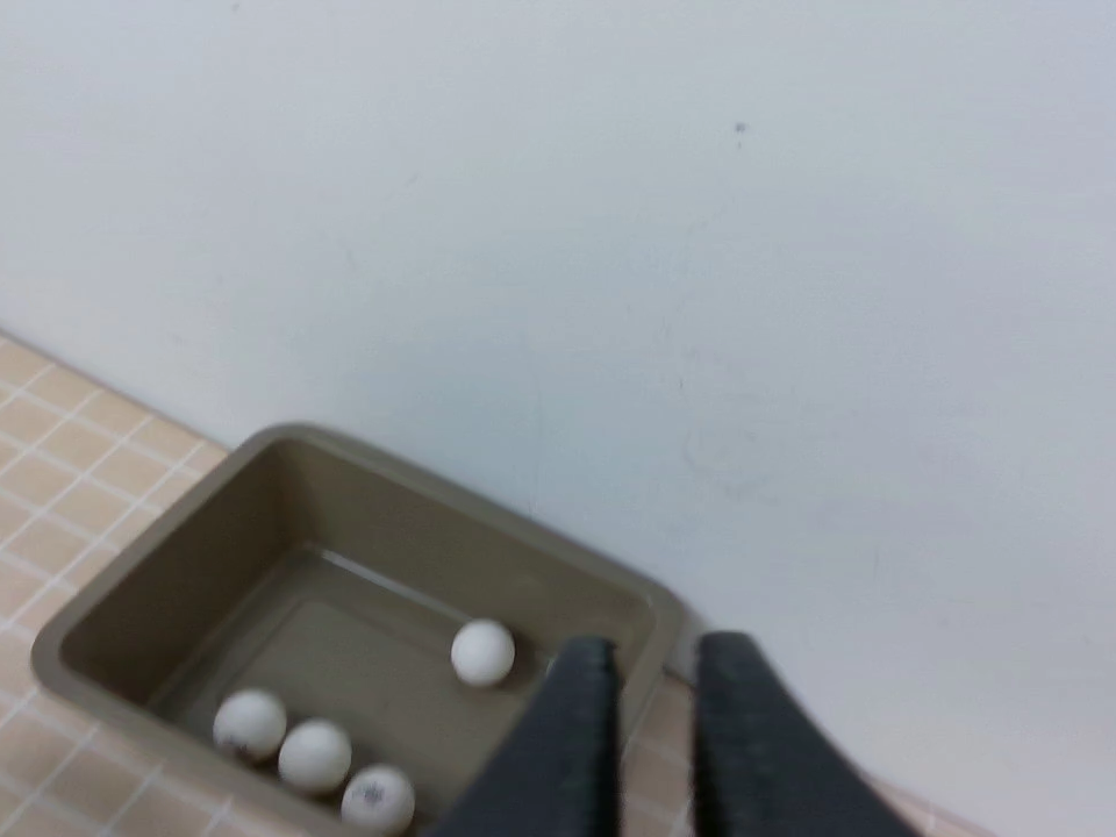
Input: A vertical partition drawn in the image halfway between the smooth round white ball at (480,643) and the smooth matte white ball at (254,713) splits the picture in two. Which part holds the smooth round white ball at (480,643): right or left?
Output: right
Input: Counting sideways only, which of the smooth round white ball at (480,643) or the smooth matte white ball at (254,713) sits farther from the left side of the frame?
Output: the smooth round white ball
